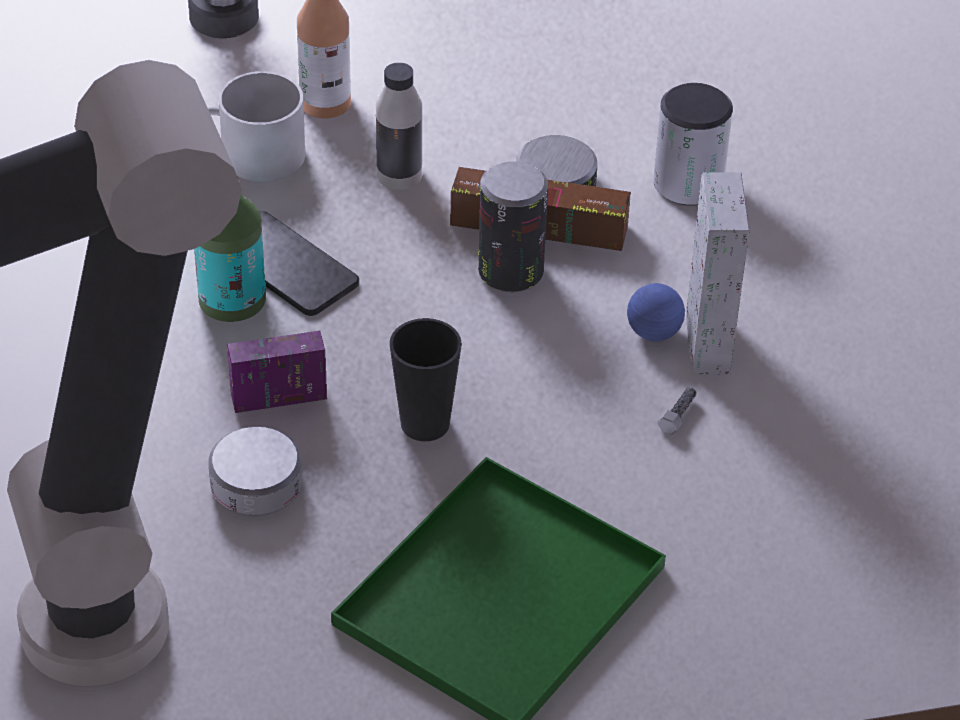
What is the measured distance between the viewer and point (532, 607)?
2.087 m

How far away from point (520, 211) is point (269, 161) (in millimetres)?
317

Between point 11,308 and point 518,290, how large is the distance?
19.74 inches

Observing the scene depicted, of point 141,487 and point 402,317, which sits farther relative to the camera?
point 402,317

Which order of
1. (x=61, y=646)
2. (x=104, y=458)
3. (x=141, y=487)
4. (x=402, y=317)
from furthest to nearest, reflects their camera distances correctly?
(x=402, y=317)
(x=141, y=487)
(x=61, y=646)
(x=104, y=458)

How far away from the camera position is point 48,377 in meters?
2.278

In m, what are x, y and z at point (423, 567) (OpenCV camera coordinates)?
(-0.050, 0.185, 2.117)

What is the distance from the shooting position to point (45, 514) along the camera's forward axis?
1915 mm

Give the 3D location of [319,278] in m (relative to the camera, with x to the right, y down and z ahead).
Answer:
(-0.160, -0.081, 2.371)

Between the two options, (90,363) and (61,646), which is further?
(61,646)

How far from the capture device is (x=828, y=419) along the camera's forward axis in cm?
225.9

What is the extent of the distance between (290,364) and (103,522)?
36.4 cm

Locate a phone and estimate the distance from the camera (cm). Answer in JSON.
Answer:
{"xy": [302, 269], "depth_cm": 237.9}

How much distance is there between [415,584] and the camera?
2103 mm

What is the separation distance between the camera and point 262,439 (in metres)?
2.179

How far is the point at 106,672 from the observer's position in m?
2.007

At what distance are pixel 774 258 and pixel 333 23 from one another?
0.520 meters

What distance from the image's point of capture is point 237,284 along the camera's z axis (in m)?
2.302

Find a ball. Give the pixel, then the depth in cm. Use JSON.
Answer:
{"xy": [656, 312], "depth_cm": 228.8}
